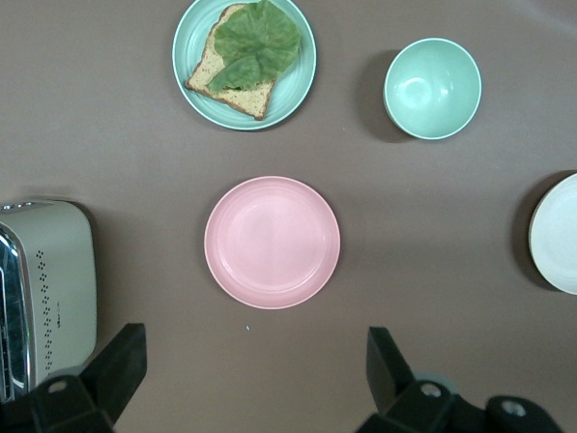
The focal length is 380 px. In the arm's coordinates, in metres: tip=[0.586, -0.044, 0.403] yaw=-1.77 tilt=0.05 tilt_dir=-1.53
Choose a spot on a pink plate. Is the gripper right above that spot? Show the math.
Pink plate: at (273, 239)
Where the gripper would land: (262, 226)
Error right in the picture ≈ 0.015 m
Error up in the picture ≈ -0.020 m
Picture right, in the arm's axes = (cos(yaw), sin(yaw)) = (cos(-1.77), sin(-1.77)) = (-0.198, -0.980)
Picture up, in the arm's axes = (-sin(yaw), cos(yaw)) = (0.980, -0.198)
Move = error right × picture right + error up × picture up = 0.015 × (-0.198, -0.980) + (-0.020) × (0.980, -0.198) = (-0.023, -0.011) m
New position = tip + move = (0.586, -0.044) + (-0.023, -0.011) = (0.563, -0.055) m
Length of the move = √((-0.023)² + (-0.011)²) = 0.025 m
Lined up (within 0.02 m)? 0.025 ≥ 0.02, so no
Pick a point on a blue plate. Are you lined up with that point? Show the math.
Blue plate: at (292, 87)
Where the gripper would land: (262, 226)
Error right in the picture ≈ 0.047 m
Error up in the picture ≈ 0.202 m
Picture right, in the arm's axes = (cos(yaw), sin(yaw)) = (cos(-1.77), sin(-1.77)) = (-0.198, -0.980)
Picture up, in the arm's axes = (-sin(yaw), cos(yaw)) = (0.980, -0.198)
Move = error right × picture right + error up × picture up = 0.047 × (-0.198, -0.980) + 0.202 × (0.980, -0.198) = (0.189, -0.086) m
New position = tip + move = (0.586, -0.044) + (0.189, -0.086) = (0.775, -0.130) m
Length of the move = √(0.189² + (-0.086)²) = 0.208 m
Lined up (within 0.02 m)? 0.208 ≥ 0.02, so no
